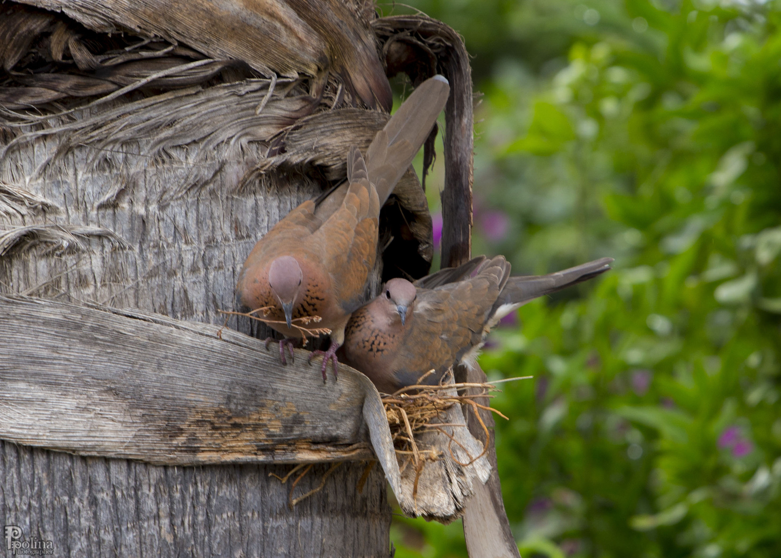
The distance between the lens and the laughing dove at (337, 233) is 707mm.
